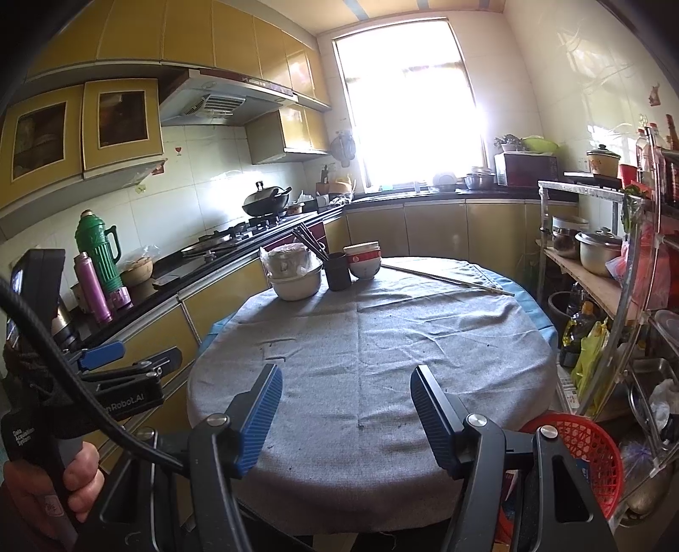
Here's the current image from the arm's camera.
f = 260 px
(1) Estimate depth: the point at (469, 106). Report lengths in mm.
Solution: 1589
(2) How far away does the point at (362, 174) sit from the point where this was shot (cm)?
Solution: 218.8
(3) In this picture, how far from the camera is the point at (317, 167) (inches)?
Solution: 88.3
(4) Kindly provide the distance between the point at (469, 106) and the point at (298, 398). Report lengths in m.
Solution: 2.457
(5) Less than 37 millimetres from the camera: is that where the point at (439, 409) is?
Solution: No.
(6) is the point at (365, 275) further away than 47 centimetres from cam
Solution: Yes.
